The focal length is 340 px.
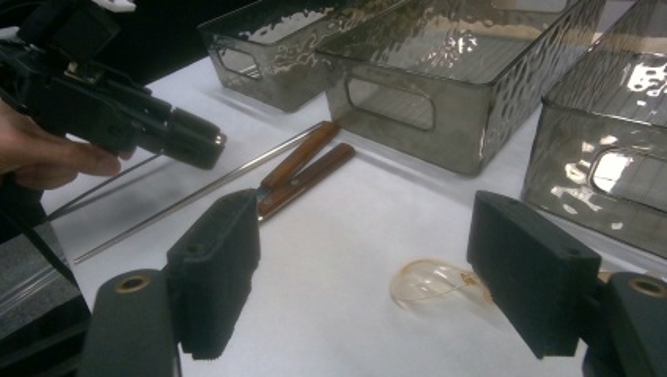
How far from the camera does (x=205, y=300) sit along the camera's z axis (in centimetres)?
6.7

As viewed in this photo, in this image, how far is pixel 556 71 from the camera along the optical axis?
0.979ft

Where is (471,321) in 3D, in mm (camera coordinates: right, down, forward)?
(73, 70, 179)

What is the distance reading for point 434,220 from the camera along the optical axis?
0.762 ft

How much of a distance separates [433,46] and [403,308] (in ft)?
1.117

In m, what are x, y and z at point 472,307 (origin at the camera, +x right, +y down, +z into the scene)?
(0.076, 0.064, 0.185)

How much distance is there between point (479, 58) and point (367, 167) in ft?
0.705

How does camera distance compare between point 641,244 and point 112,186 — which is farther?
point 112,186

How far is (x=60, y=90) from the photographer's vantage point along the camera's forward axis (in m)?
0.201

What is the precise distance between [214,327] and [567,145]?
0.646 ft

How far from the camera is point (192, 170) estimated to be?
0.325m

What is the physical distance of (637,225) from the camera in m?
0.182

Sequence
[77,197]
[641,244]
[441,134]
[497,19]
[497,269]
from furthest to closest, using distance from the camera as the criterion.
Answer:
[497,19], [77,197], [441,134], [641,244], [497,269]

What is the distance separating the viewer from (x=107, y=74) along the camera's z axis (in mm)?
254

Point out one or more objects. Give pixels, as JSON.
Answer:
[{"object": "clear plastic spoon", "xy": [436, 286]}]

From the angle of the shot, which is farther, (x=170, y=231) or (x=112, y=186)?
(x=112, y=186)

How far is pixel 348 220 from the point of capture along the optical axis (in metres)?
0.245

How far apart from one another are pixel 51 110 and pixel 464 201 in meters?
0.270
